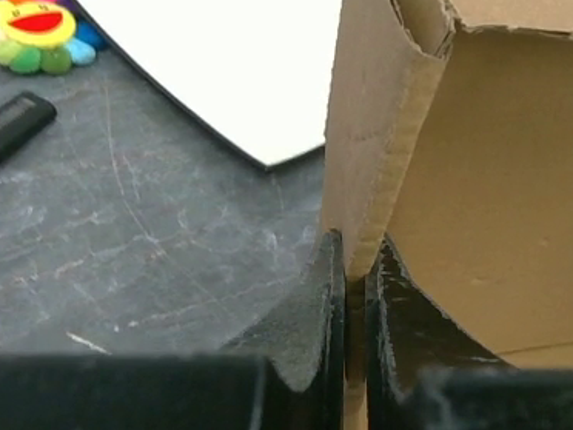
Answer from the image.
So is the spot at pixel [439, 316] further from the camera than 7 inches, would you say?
no
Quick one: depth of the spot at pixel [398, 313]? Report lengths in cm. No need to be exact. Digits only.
9
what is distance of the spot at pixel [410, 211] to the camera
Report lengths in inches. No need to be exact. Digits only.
7
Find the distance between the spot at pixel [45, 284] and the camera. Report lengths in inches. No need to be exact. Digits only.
11
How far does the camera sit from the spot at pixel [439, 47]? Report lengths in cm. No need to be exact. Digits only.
8
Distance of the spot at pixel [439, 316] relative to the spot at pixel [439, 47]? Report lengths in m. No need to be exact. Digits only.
0.04
